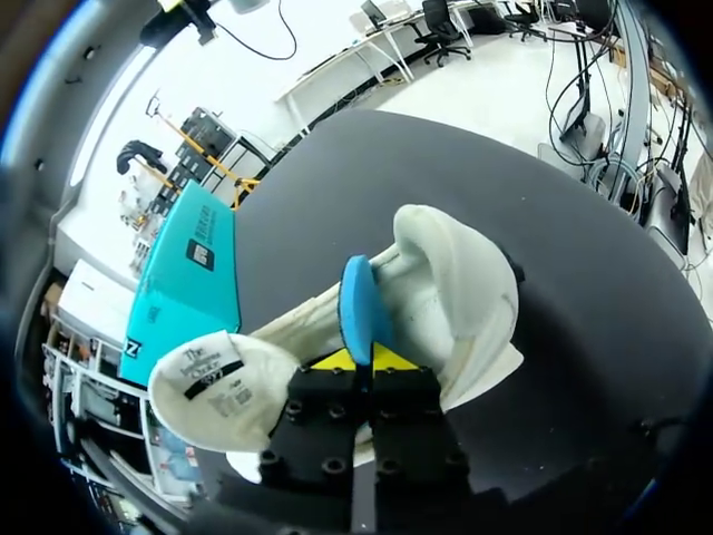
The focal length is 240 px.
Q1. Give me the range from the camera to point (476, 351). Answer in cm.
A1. 9 cm

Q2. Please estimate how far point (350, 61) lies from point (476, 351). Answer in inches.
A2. 132 in

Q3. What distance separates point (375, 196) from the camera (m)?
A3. 0.27 m

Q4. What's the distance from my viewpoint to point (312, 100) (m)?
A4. 2.40 m

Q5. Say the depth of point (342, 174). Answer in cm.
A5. 34 cm

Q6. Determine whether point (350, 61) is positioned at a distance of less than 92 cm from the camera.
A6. No

